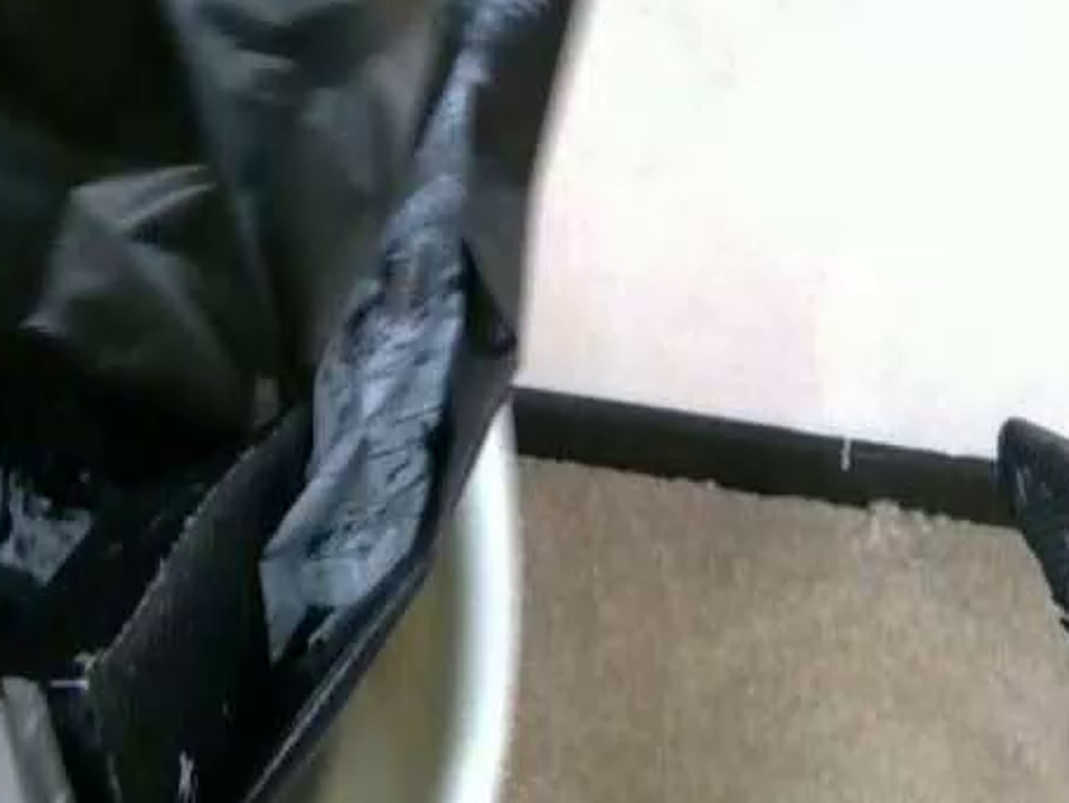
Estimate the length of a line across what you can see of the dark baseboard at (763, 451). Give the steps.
Real span ~ 4.8 cm
Opposite edges: (757, 493), (767, 426)
Span in the image = sqrt((767 - 757)**2 + (493 - 426)**2) = 68 px
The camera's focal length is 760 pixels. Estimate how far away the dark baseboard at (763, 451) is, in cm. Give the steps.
Distance = focal length * real span / span in the image = 760 * 4.8 / 68 = 53.6 cm
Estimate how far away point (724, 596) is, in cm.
53.5
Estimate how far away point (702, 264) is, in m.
0.436
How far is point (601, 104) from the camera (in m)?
0.377
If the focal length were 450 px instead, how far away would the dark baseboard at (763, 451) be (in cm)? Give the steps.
Distance = focal length * real span / span in the image = 450 * 4.8 / 68 = 31.8 cm
